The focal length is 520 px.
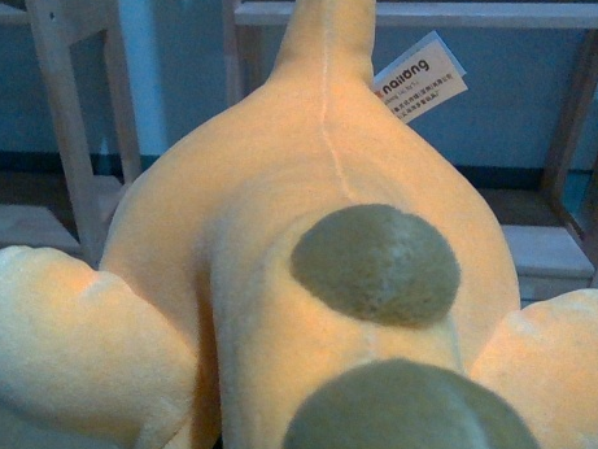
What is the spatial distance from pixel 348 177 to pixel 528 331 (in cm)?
5.6

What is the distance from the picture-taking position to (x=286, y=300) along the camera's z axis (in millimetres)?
64

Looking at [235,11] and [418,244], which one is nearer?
[418,244]

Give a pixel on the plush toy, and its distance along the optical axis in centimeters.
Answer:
(317, 178), 10.1 centimeters

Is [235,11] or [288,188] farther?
[235,11]

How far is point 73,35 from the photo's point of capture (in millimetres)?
811

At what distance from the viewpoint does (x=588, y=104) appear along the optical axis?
1.045 metres

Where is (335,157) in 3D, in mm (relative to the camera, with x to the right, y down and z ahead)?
(8, -14, 111)

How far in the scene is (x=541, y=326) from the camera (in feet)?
0.393

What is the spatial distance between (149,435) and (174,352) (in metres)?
0.019

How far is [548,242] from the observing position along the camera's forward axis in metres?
1.007

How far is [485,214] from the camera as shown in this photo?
13.7cm

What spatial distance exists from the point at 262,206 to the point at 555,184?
3.851 feet

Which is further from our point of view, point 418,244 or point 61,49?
point 61,49

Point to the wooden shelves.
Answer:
[433, 13]

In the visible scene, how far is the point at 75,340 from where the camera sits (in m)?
0.104

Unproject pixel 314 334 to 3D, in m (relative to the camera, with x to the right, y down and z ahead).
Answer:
(0.002, 0.013, 0.060)

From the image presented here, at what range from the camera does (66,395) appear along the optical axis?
0.103 m
